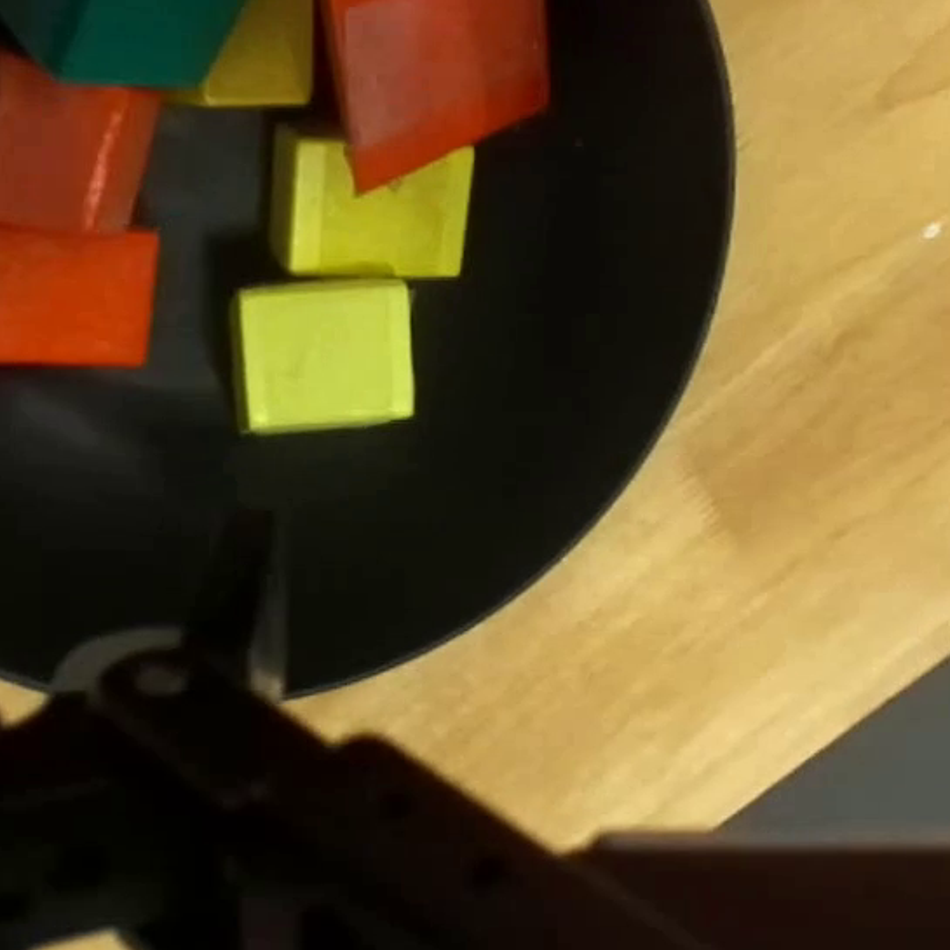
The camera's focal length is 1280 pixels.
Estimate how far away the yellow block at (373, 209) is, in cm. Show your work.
True size ~ 3.9 cm
Endpoints: (272, 198), (466, 221)
Size in pixels = sqrt((466 - 272)**2 + (221 - 198)**2) = 195 px
Distance from the camera = focal length * true size / size in pixels = 1280 * 3.9 / 195 = 25.6 cm
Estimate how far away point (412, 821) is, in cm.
8.9
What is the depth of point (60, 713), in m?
0.117
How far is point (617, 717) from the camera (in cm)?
37.3
